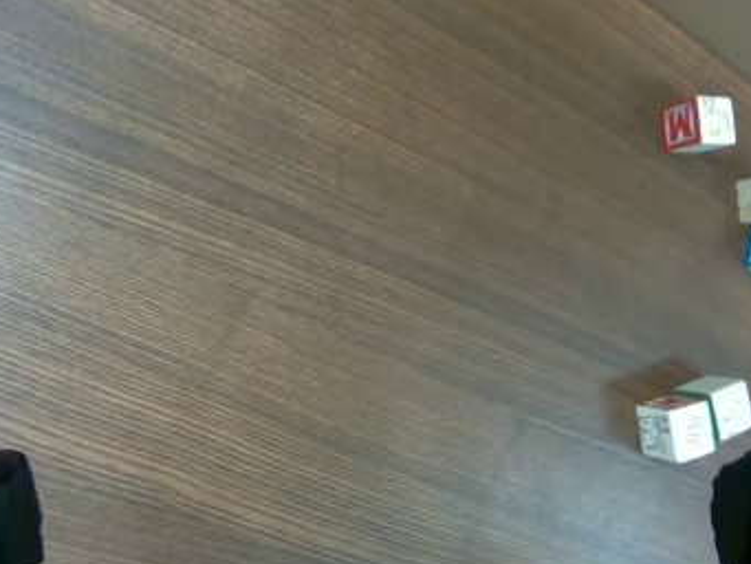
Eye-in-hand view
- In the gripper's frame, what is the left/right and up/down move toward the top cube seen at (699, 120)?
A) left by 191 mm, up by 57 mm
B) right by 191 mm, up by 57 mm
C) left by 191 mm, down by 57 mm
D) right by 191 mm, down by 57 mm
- D
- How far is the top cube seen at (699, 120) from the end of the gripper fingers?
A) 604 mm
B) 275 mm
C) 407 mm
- C
